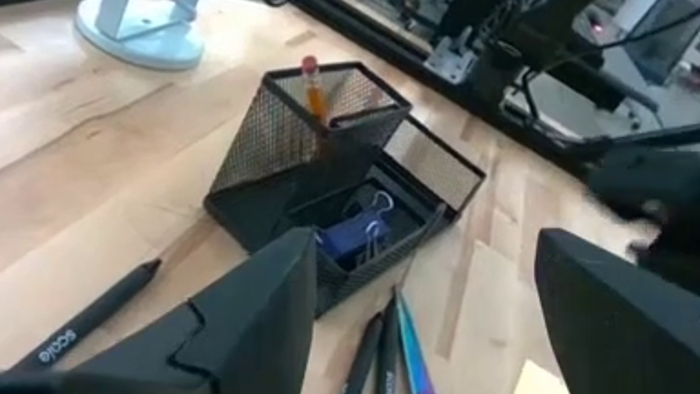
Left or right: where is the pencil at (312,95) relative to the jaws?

Left!

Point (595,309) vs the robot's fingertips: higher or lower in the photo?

Point (595,309) is lower in the photo.

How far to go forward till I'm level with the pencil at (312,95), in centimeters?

About 24.4 centimeters, forward only.

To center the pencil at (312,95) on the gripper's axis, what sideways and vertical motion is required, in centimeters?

You'd move 4.8 centimeters to the left and 3.4 centimeters down.

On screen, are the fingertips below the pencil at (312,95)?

Yes.

